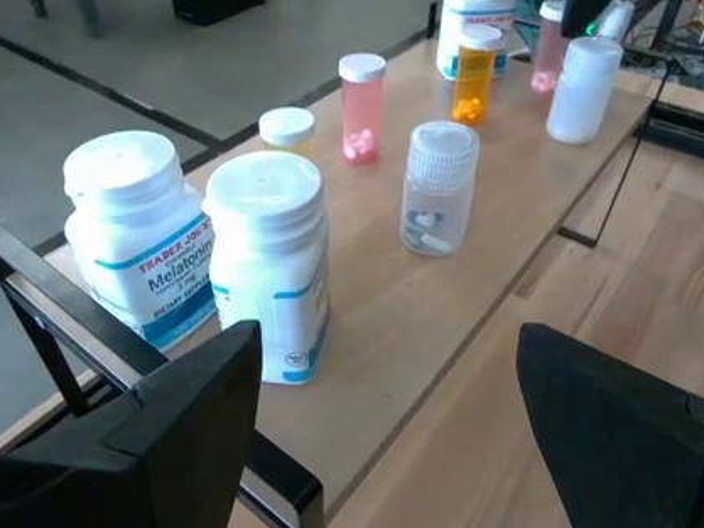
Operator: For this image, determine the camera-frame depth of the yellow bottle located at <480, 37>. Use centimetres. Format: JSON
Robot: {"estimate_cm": 35.1}
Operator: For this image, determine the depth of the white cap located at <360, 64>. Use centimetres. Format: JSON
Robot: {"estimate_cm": 31.3}
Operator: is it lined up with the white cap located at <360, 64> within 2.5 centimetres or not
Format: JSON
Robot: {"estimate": false}
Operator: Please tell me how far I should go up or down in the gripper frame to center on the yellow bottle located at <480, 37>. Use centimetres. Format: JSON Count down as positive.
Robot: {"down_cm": -6.7}
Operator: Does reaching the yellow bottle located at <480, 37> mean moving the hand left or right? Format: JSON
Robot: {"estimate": "right"}
